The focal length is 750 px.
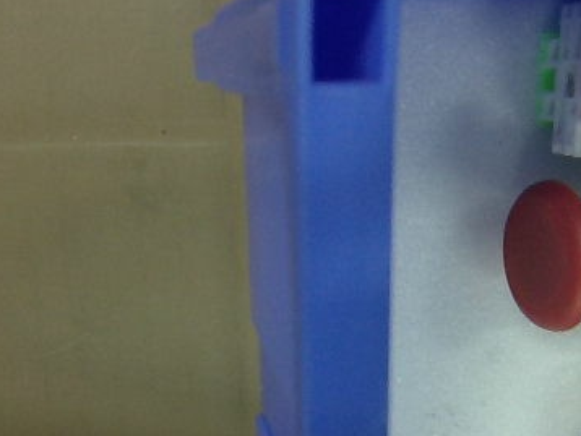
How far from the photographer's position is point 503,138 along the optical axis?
0.967 ft

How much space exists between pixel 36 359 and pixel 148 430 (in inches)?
2.80

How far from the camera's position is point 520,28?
285mm

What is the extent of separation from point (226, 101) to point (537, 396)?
193mm

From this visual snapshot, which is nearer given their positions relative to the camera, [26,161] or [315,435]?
[315,435]

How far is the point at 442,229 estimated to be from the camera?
302 mm

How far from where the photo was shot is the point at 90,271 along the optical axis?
1.257 ft

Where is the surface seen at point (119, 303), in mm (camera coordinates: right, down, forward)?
(-89, 45, 385)

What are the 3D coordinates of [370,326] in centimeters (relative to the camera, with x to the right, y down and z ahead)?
(1.0, 1.4, 9.7)

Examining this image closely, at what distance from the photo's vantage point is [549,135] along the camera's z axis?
0.29 metres

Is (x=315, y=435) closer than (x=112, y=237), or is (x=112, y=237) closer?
(x=315, y=435)

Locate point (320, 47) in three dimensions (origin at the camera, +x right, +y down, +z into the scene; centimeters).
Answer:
(0.4, -2.0, 9.1)

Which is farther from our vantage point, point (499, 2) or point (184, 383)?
point (184, 383)

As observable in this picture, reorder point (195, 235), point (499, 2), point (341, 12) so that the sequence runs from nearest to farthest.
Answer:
point (341, 12) → point (499, 2) → point (195, 235)

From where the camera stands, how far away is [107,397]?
1.304 ft

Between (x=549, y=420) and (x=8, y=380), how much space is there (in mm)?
277

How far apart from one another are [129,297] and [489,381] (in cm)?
18.3

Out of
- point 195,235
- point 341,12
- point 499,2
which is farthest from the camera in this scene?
point 195,235

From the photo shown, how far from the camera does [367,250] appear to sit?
3.71 inches

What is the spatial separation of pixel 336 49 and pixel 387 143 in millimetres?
13

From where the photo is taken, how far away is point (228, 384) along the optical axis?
0.39 metres

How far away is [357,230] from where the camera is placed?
3.68 inches

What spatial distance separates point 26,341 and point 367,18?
1.155 ft
